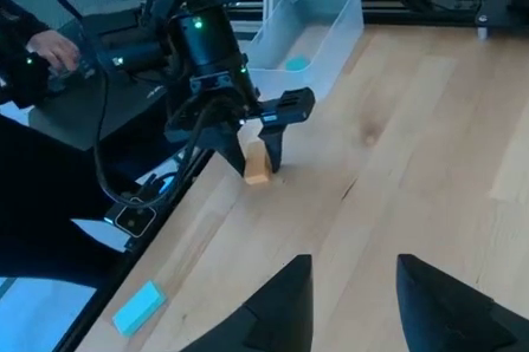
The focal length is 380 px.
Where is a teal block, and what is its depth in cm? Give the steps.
Pixel: (136, 312)
Edge pixels: (119, 329), (159, 289)
Size in the image = √((159 - 119)² + (329 - 289)²) = 57 px
Actual size ≈ 6.4 cm
Distance from the camera = focal length × actual size / size in the image = 380 × 6.4 / 57 = 42.7 cm
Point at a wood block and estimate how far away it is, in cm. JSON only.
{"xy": [257, 173], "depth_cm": 47.9}
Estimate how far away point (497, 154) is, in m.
0.404
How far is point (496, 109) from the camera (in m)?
0.433
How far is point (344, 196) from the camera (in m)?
0.443
